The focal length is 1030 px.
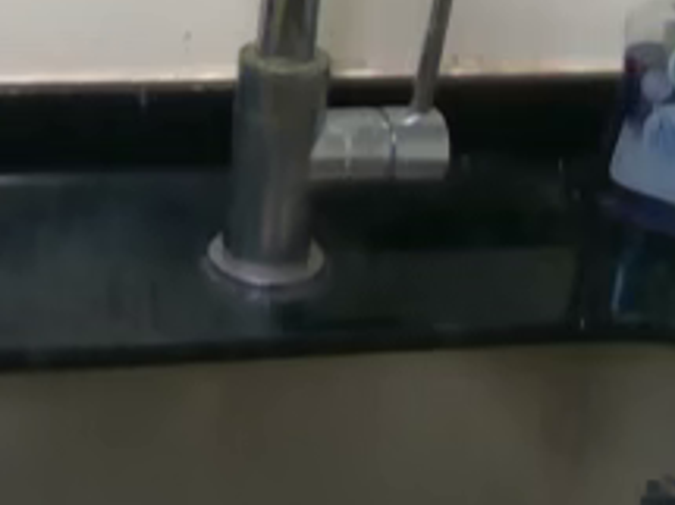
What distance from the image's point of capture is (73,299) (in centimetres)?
40.5

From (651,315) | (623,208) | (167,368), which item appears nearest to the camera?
(167,368)

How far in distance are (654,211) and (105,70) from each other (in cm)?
26.9

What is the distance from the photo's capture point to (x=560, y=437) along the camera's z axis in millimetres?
460

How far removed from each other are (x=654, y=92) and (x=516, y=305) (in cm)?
13.1

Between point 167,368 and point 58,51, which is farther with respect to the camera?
point 58,51

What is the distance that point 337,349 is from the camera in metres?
0.413

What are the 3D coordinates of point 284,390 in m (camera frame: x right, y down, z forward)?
(-0.022, 0.053, 0.409)

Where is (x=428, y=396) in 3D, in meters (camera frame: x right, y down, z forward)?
(0.033, 0.056, 0.431)

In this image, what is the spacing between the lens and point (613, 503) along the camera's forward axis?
1.570 ft

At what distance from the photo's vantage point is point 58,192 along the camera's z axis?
0.473m

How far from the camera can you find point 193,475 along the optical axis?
412 millimetres

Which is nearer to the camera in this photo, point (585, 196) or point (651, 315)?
point (651, 315)

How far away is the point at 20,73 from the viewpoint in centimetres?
46.7

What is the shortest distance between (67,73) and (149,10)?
50mm

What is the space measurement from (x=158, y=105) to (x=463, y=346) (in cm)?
17.9

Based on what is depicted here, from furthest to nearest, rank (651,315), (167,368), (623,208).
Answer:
(623,208), (651,315), (167,368)

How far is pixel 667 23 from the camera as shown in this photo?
50.3cm

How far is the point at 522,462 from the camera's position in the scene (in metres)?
0.460

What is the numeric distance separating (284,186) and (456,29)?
0.162m

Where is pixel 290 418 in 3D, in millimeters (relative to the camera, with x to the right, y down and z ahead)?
(-20, 64, 414)

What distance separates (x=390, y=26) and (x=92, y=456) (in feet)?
0.847
